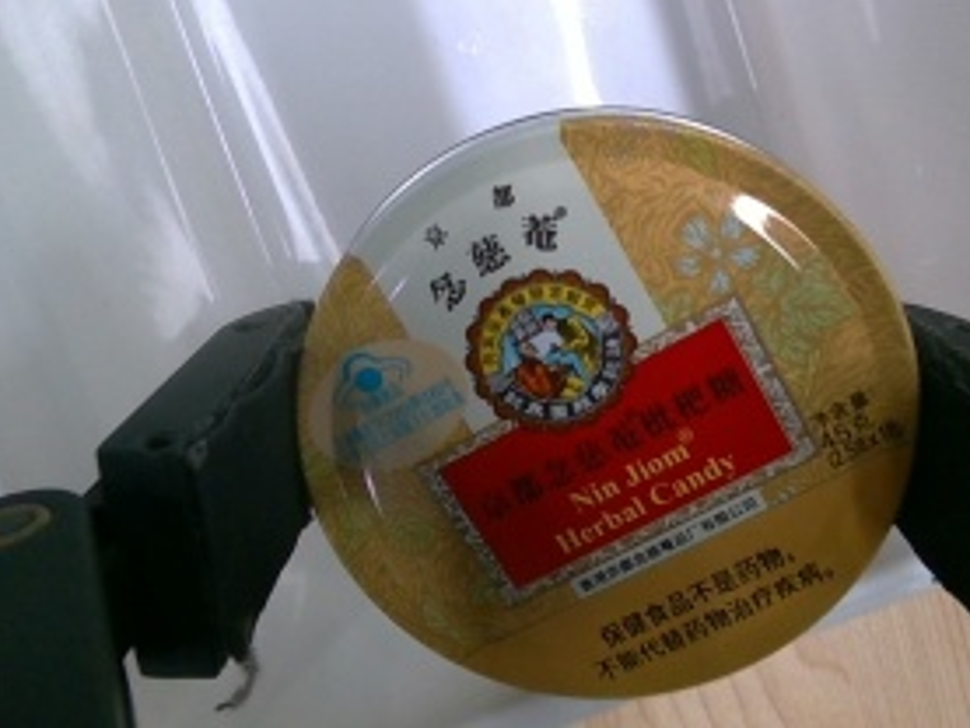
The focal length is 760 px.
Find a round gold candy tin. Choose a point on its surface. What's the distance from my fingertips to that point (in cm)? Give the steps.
Where the fingertips would meet: pixel (590, 366), depth ~ 11.2 cm
Round gold candy tin: pixel (611, 383), depth ~ 7.4 cm
Forward = object depth - fingertip depth = 7.4 - 11.2 = -3.8 cm
Right of the fingertips ~ -0.1 cm
Down from the fingertips ~ -0.1 cm
Distance = sqrt(forward**2 + right**2 + down**2) = sqrt((-3.8)**2 + (-0.1)**2 + (-0.1)**2) = 3.8 cm
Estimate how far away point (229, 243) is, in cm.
21.3
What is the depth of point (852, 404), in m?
0.075
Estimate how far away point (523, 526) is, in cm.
7.8
